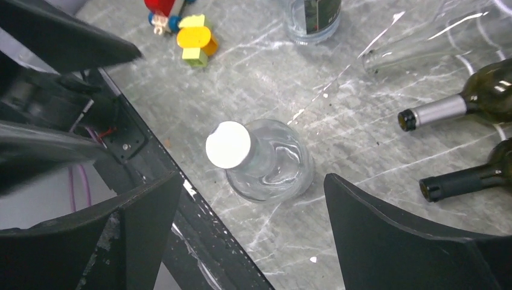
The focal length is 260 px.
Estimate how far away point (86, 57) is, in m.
0.18
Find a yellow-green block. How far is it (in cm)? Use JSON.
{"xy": [194, 55], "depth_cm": 43.7}
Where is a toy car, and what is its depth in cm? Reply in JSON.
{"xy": [164, 17], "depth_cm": 46.7}
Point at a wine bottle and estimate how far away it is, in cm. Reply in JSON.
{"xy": [484, 98], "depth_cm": 30.2}
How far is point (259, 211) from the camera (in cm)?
40.6
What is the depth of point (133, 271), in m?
0.10
